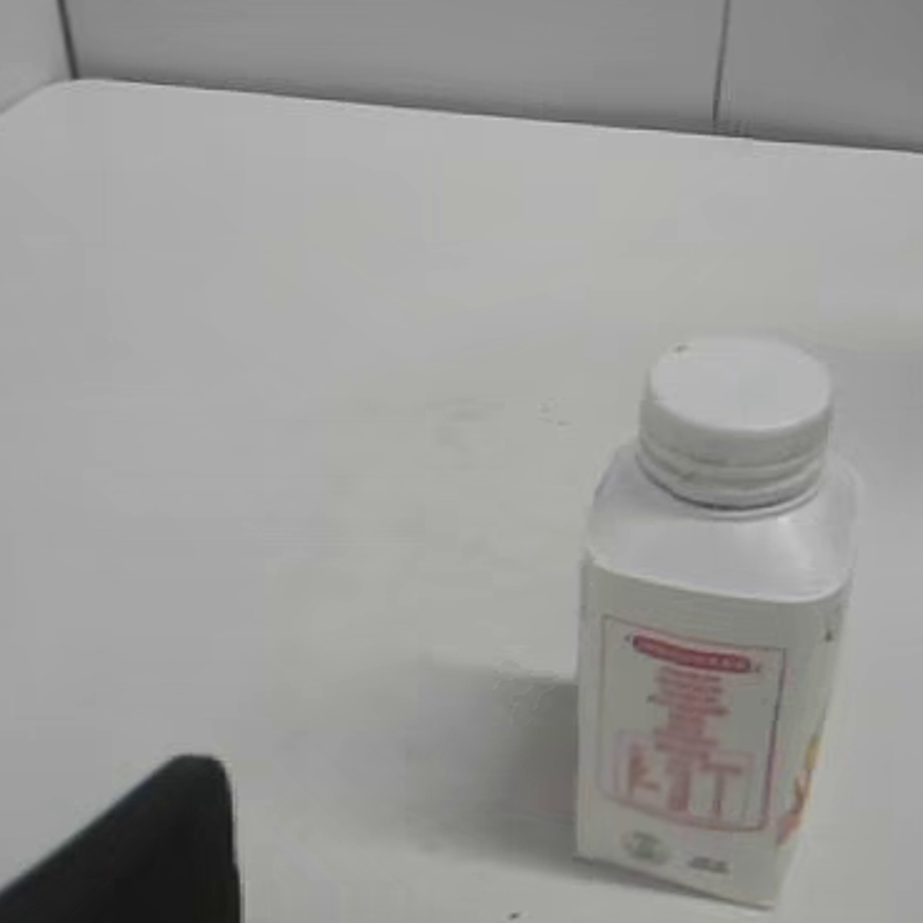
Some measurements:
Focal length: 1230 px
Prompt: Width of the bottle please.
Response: Approx. 5.4 cm.

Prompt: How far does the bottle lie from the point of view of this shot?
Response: Approx. 24.9 cm.

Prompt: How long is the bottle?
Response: Approx. 13.4 cm.

